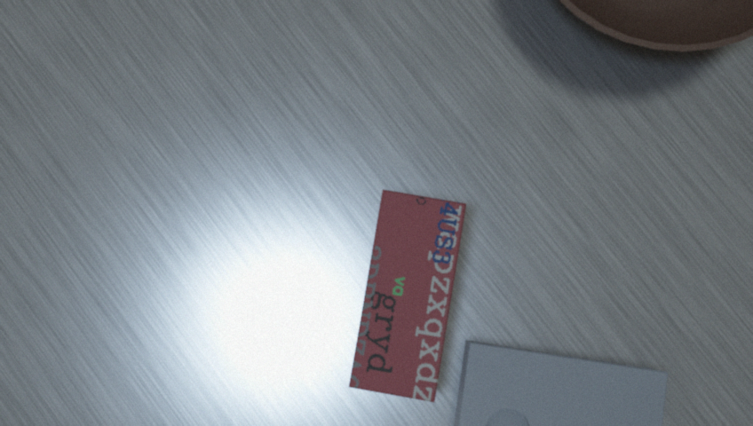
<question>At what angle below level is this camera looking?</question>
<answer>about 84°</answer>
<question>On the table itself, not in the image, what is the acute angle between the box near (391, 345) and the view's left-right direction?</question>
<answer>about 80°</answer>
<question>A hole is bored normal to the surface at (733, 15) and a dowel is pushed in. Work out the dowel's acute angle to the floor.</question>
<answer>about 38°</answer>
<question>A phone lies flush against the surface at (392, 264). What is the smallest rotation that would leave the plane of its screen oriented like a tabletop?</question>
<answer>about 0°</answer>
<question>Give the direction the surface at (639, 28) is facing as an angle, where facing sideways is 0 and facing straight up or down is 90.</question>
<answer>about 43°</answer>
